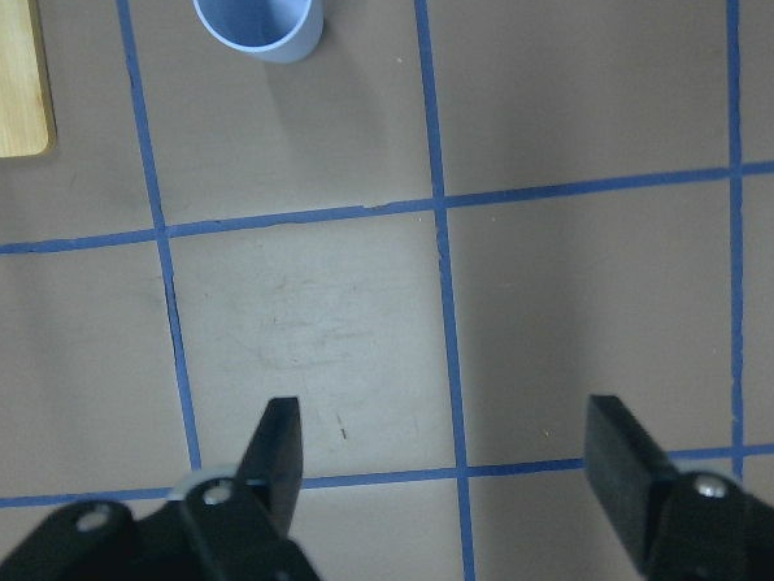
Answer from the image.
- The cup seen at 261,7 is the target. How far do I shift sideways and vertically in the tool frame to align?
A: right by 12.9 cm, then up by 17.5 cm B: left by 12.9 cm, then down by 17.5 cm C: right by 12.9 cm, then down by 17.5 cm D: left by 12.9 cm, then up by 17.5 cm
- D
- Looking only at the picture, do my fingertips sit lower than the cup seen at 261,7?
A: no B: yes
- B
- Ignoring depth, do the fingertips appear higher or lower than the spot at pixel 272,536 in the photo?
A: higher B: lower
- A
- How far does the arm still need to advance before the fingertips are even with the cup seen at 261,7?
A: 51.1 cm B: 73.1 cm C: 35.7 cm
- C
